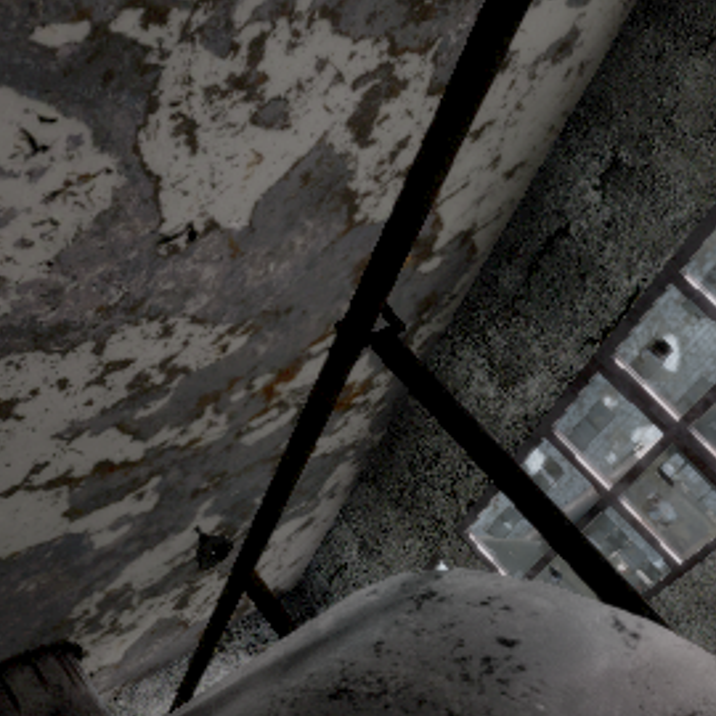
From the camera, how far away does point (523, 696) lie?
2.20 metres

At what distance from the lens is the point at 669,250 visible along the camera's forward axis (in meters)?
9.02

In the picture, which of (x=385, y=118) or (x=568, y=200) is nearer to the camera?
(x=385, y=118)

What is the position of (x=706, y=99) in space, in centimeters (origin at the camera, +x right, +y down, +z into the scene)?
(324, -237, 834)

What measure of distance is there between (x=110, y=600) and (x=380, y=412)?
459 centimetres

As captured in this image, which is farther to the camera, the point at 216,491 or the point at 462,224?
the point at 216,491

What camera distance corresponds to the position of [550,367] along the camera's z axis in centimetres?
1056

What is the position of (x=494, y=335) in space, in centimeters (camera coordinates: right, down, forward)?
(173, -24, 1105)

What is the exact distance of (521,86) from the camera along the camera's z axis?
823cm

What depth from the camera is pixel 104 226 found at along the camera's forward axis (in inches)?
228

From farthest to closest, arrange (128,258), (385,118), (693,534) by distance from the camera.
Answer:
(693,534), (385,118), (128,258)

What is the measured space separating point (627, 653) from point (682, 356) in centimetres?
3554

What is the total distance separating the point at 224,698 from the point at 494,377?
8961mm

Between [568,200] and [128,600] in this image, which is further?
[128,600]

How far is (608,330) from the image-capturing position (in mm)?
9820

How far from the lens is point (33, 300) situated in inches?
230

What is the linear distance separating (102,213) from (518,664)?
14.4 ft

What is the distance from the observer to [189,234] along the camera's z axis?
648cm

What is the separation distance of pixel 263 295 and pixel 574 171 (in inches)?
154

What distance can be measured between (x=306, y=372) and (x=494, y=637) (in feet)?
24.0

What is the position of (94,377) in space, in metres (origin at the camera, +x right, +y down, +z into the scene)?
(-2.20, 0.19, 6.96)

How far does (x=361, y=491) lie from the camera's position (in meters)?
14.2

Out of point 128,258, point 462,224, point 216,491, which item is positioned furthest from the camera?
point 216,491
